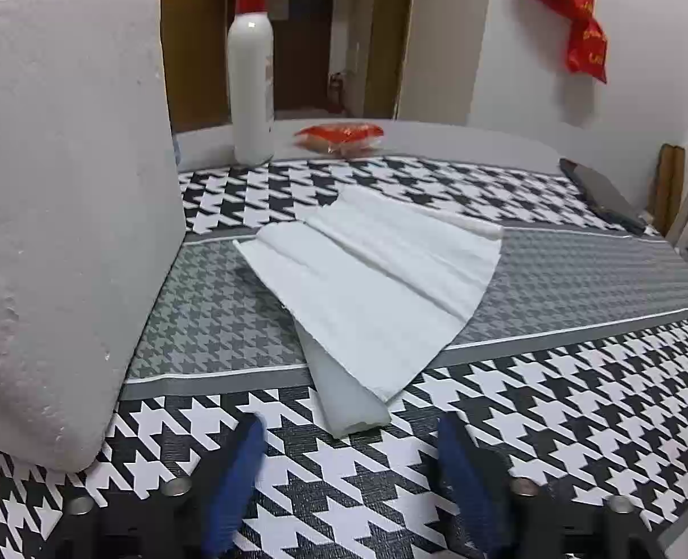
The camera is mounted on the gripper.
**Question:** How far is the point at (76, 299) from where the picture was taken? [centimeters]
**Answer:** Approximately 9.9 cm.

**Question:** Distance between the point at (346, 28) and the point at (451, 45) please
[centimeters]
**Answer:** Estimated: 242.0 cm.

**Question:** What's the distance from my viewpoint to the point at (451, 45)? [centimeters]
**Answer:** I'd estimate 120.4 cm.

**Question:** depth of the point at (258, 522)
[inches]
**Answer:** 3.7 in from the camera.

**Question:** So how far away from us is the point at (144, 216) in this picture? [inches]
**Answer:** 6.0 in.

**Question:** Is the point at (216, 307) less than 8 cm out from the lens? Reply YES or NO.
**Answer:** NO

